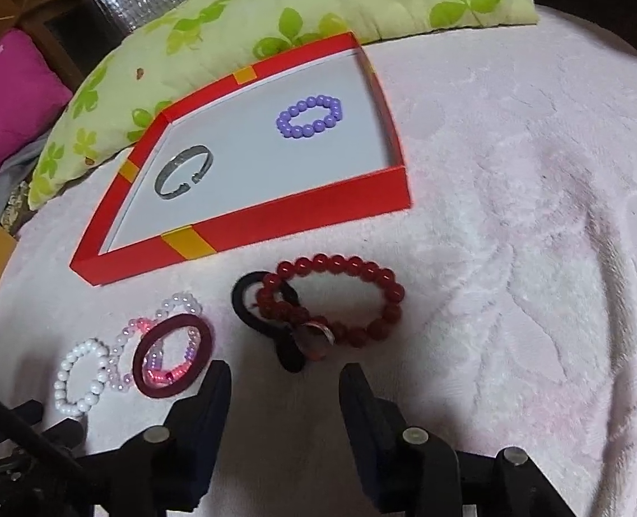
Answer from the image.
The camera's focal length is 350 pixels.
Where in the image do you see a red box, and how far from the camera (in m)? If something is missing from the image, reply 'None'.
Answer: (275, 227), 0.200 m
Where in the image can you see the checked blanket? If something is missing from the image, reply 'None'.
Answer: None
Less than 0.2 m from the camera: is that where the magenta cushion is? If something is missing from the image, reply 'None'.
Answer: No
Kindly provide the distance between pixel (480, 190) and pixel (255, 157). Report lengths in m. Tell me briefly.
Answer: Looks like 0.173 m.
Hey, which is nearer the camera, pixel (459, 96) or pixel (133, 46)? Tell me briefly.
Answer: Should be pixel (459, 96).
